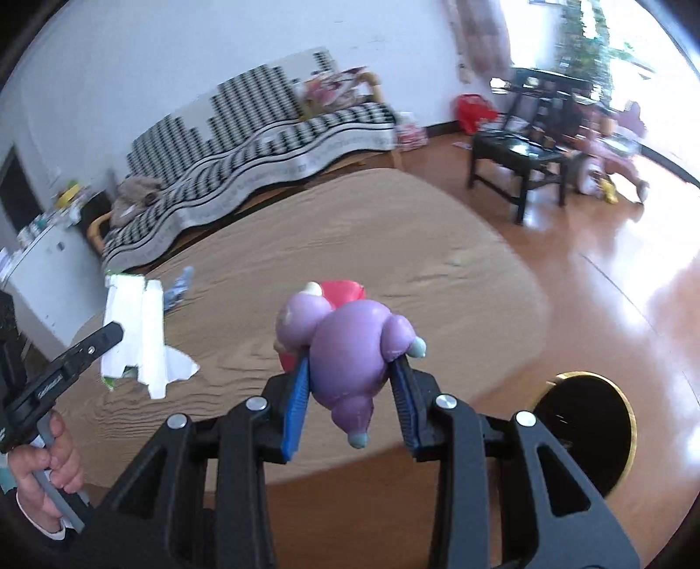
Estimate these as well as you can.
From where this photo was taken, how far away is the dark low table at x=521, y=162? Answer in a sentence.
The camera is 81.5 centimeters from the dark low table at x=521, y=162.
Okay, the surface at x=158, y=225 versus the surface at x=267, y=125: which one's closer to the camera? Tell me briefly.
Looks like the surface at x=158, y=225.
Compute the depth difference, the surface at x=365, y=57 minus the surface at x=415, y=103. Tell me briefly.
About -31.6 centimeters.
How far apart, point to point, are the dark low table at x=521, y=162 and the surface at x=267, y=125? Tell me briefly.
Close to 133.3 centimeters.
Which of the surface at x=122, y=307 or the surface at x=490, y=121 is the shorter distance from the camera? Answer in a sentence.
The closer one is the surface at x=122, y=307.
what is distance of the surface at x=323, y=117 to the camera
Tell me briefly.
103.5 centimeters from the camera.
